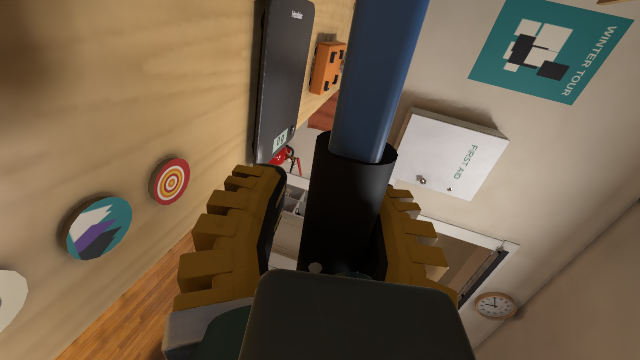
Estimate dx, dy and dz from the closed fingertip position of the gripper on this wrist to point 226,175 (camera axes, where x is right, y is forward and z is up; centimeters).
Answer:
(-11.5, 18.0, 2.1)

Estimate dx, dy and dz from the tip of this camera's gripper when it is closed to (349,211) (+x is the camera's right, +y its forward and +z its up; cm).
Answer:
(1.0, -4.1, 0.4)

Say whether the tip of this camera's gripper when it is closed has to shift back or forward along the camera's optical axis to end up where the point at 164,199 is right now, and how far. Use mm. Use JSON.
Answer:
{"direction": "forward", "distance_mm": 75}

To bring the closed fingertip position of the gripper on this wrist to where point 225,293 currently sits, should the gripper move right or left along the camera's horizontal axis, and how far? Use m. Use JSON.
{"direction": "left", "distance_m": 0.027}

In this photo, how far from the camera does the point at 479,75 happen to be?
3.917ft

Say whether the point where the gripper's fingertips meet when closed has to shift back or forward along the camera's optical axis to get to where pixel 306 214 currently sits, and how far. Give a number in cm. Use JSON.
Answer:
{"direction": "back", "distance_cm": 2.6}

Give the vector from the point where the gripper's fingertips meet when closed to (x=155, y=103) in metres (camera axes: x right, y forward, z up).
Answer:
(-0.114, 0.046, 0.068)

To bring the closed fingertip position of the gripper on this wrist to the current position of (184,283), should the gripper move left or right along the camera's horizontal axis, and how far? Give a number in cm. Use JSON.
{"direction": "left", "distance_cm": 4.0}

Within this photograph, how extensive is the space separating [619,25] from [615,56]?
11.7 centimetres

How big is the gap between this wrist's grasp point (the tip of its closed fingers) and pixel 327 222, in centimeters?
3.6

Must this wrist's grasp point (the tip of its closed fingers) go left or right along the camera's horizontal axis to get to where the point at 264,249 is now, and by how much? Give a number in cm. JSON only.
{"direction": "left", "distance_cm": 2.0}

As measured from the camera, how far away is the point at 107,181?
15.8 cm

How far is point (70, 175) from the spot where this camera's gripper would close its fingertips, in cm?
13.5

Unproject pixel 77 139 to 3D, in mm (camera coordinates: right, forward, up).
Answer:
(-128, 134, 21)

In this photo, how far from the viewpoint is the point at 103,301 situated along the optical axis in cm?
18.4

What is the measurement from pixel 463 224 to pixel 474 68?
913 mm

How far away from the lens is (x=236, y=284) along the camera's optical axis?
0.246 ft

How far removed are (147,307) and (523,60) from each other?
2568 millimetres

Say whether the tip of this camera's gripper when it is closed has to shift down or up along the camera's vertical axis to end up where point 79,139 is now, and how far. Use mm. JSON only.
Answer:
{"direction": "up", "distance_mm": 37}

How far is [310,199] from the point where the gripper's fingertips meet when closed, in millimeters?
33
